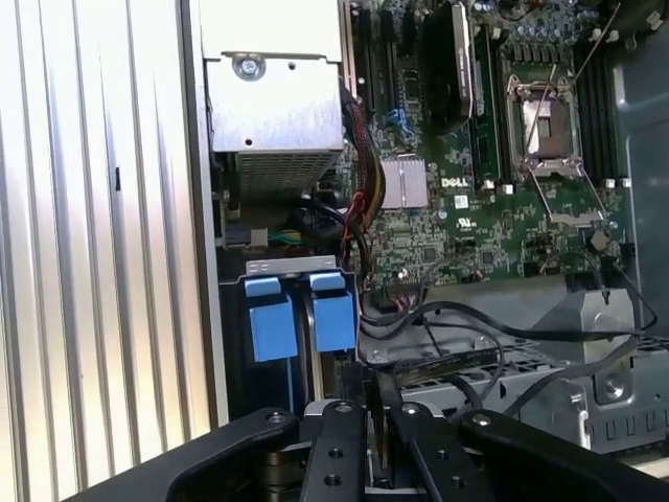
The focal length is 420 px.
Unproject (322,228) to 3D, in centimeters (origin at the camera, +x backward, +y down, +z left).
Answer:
(-29.4, -2.0, 0.8)

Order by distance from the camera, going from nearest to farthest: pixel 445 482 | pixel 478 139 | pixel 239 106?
pixel 445 482
pixel 239 106
pixel 478 139

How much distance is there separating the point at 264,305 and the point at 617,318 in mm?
272

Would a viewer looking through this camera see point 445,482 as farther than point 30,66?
No

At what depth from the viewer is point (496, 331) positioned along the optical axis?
15.00 inches

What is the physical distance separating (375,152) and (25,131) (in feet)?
0.883

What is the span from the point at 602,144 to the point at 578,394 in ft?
0.933

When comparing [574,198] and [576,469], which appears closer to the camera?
[576,469]

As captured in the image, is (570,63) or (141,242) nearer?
(141,242)

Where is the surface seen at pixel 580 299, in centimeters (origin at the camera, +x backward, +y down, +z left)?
(-30.9, 3.3, -18.6)

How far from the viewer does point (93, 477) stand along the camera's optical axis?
0.315 metres

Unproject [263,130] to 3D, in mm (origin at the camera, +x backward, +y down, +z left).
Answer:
(-191, -58, 32)

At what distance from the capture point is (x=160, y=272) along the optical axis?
337mm

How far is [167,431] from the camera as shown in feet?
1.087

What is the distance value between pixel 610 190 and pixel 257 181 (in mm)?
364

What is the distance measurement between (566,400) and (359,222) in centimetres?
16.7

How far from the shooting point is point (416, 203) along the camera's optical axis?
0.356 meters

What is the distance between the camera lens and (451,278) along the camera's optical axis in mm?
368

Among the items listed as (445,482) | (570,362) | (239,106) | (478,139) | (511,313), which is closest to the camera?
(445,482)

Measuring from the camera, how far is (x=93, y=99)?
33.0 cm

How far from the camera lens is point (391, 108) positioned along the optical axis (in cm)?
35.8

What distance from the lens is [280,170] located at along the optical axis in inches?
9.09

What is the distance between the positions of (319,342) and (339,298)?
0.077 ft
